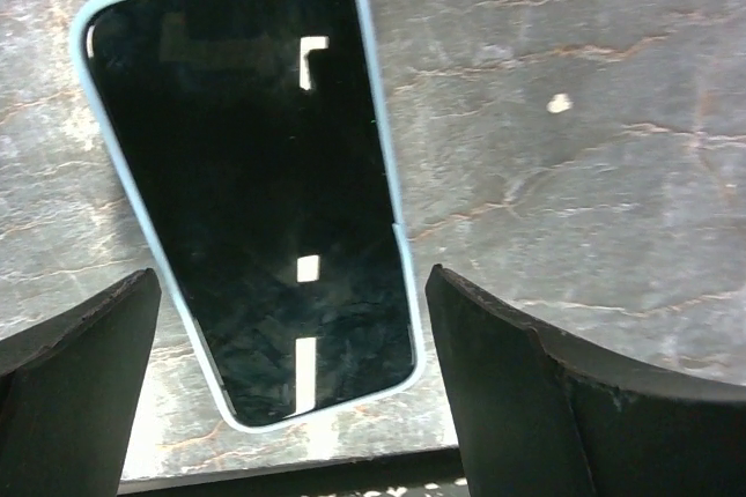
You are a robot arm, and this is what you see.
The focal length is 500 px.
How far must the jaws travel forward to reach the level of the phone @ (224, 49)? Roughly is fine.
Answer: 4cm
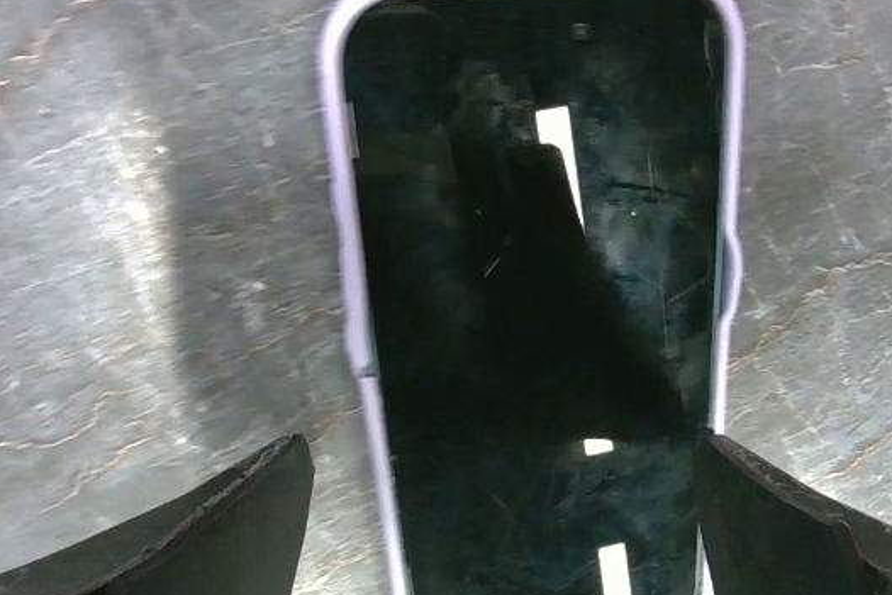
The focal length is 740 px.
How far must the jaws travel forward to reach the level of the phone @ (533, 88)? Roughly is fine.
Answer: 5cm
